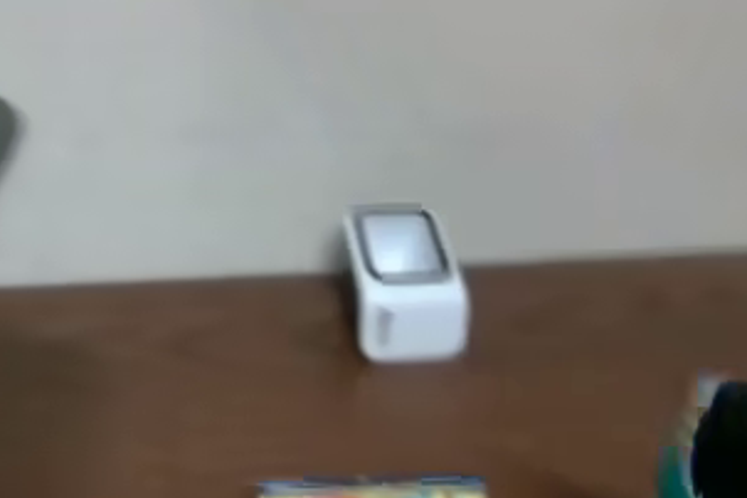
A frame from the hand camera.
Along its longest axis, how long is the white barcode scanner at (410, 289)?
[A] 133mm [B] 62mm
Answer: A
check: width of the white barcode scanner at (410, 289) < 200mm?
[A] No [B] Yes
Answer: B
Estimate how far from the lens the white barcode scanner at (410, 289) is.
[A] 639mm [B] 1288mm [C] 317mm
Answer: A
